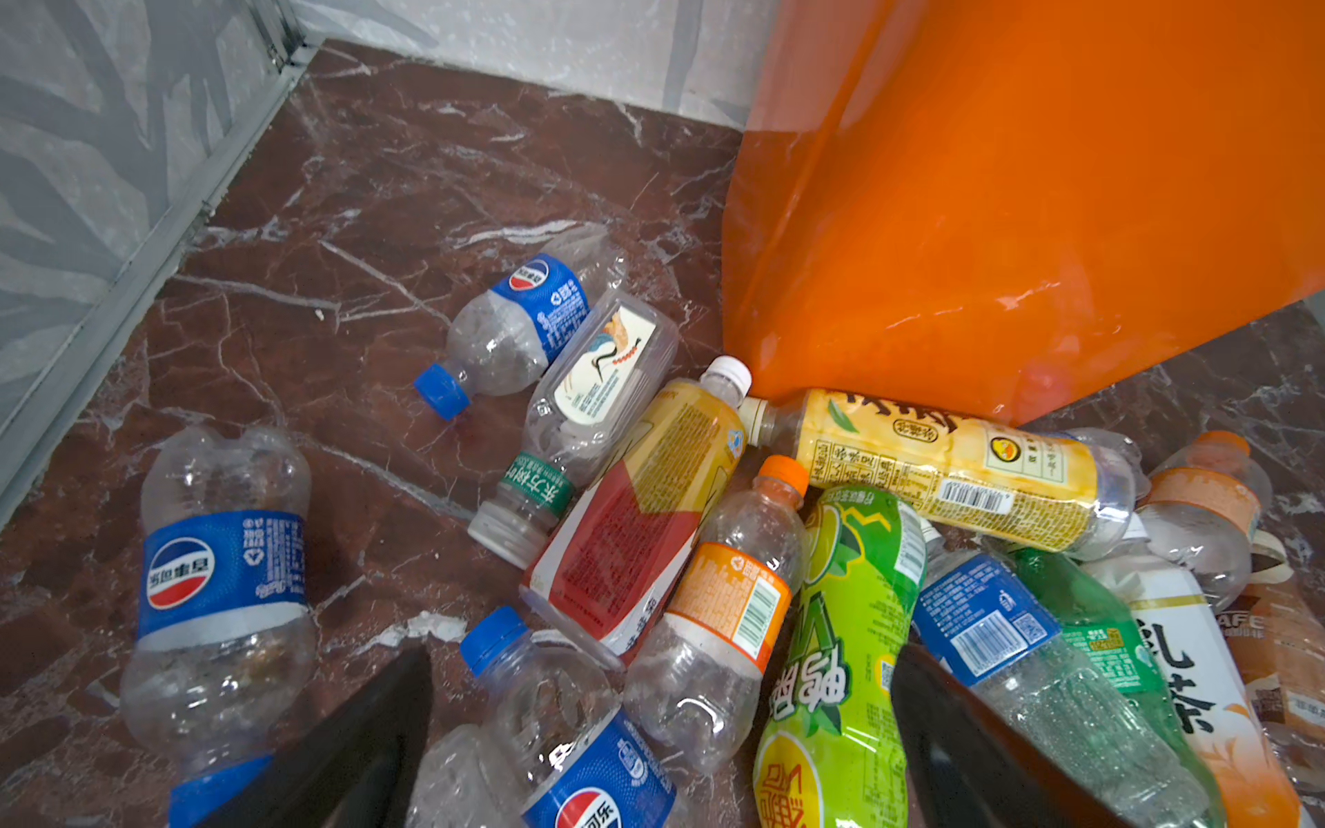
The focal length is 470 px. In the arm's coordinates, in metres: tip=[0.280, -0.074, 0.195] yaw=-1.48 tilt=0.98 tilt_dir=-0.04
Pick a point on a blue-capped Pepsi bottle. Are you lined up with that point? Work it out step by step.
Blue-capped Pepsi bottle: pixel (560, 733)
Where the gripper would land, going straight down: (598, 684)
Error right in the image ~ -0.016 m
Error up in the image ~ -0.017 m
Image right, in the arm's axes = (cos(yaw), sin(yaw)) = (cos(-1.48), sin(-1.48)) = (0.091, -0.996)
Image up, in the arm's axes = (-sin(yaw), cos(yaw)) = (0.996, 0.091)
Move = error right * image right + error up * image up = -0.016 * (0.091, -0.996) + (-0.017) * (0.996, 0.091) = (-0.018, 0.014) m
New position = tip + move = (0.280, -0.074) + (-0.018, 0.014) = (0.262, -0.060) m
Length of the move = sqrt((-0.018)**2 + 0.014**2) = 0.023 m
Lined up (within 0.02 m)? 0.023 >= 0.02, so no
